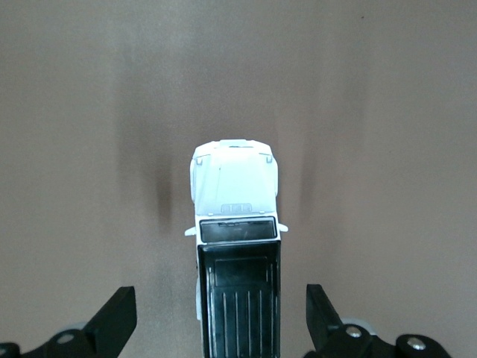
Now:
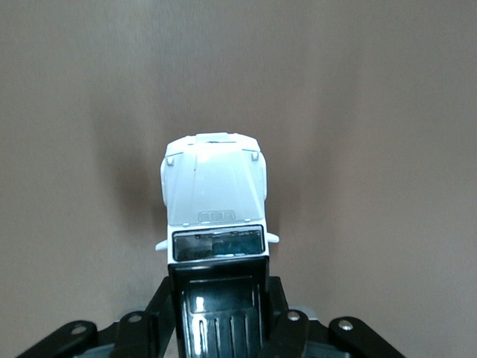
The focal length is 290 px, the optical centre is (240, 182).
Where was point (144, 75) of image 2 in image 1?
[168, 200]
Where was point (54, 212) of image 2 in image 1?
[93, 301]
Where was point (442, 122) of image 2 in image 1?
[415, 232]
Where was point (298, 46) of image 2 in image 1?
[292, 176]
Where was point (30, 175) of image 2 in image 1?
[76, 273]
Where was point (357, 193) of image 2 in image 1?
[340, 289]
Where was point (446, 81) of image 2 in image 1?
[417, 200]
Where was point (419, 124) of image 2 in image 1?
[395, 234]
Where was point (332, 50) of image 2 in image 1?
[321, 178]
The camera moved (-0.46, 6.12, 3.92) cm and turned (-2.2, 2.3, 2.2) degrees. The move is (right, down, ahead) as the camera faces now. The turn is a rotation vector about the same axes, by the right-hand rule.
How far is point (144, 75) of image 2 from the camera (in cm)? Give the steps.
In image 1: (168, 200)
Lens distortion: small
Without the rotation = (168, 200) rotated by (2.2, -2.3, -2.2) degrees = (156, 192)
Disparity in y = 192 − 75 = 117 px
Pixels from centre = 192 − 182 = 10 px
Depth = (focal length × move down − pixels from centre × move ahead) ÷ disparity = (290 × 6.12 − 10 × 3.92) ÷ 117 = (1774.8 − 39.2) ÷ 117 = 1735.6 ÷ 117 = 14.8 cm
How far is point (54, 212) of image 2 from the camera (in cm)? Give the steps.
In image 1: (93, 301)
Lens distortion: small
Without the rotation = (93, 301) rotated by (2.2, -2.3, -2.2) degrees = (85, 296)
Disparity in y = 296 − 212 = 84 px
Pixels from centre = 296 − 182 = 114 px
Depth = (focal length × move down − pixels from centre × move ahead) ÷ disparity = (290 × 6.12 − 114 × 3.92) ÷ 84 = (1774.8 − 446.88) ÷ 84 = 1327.92 ÷ 84 = 15.8 cm
